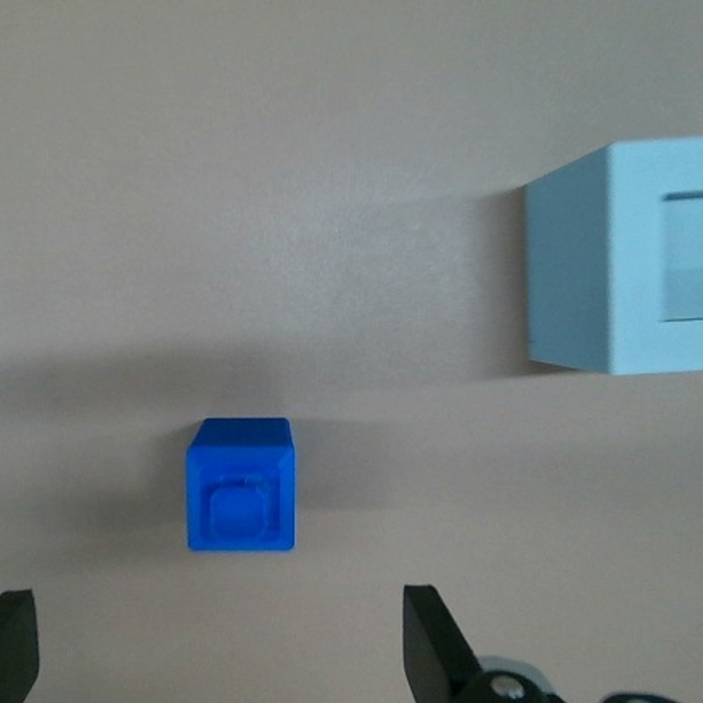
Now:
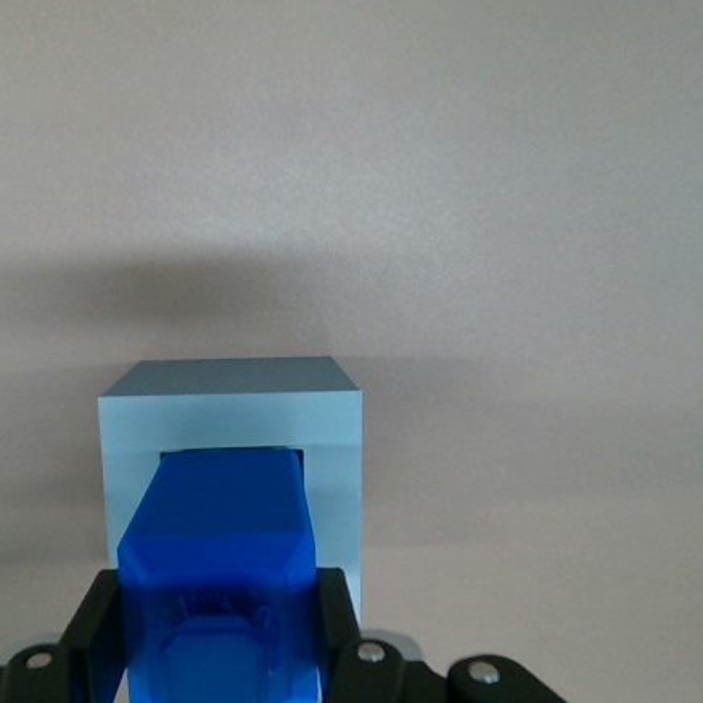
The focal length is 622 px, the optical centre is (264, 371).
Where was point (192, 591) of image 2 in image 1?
moved
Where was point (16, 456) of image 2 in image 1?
[408, 282]
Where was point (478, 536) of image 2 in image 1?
out of view
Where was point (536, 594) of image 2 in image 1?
out of view
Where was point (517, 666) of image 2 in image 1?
on the gripper
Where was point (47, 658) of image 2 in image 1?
on the gripper
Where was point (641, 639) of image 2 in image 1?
out of view
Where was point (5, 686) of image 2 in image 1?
on the gripper
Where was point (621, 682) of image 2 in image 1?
out of view
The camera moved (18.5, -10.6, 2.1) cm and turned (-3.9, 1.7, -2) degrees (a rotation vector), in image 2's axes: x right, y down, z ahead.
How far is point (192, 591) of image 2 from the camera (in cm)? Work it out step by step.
In image 1: it moved, so can't triangulate
Estimated depth ≈ 13.9 cm
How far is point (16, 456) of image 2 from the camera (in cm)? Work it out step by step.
In image 1: (408, 282)
Lens distortion: small
Corrected for the turn = (408, 282) rotated by (3.9, -1.7, 2) degrees = (394, 244)
Parallax in x = 394 - 16 = 378 px
Pixels from centre = 394 - 264 = 130 px
Depth = (focal length * move right - pixels from centre * move ahead) / parallax = (622 * 18.5 - 130 * 2.1) / 378 = (11507 - 273) / 378 = 11234 / 378 = 29.7 cm
